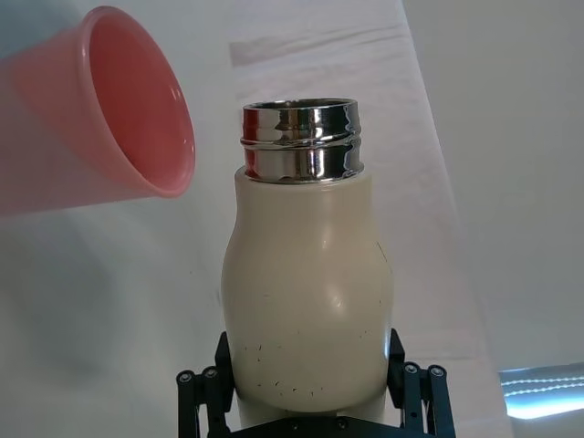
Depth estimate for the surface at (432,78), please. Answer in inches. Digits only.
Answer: 25.0
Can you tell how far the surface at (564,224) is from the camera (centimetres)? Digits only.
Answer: 62.9
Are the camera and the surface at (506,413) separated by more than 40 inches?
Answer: nope
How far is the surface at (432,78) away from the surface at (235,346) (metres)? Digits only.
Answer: 0.642
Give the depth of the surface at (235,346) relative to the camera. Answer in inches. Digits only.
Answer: 5.6
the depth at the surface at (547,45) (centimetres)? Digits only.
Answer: 61.0
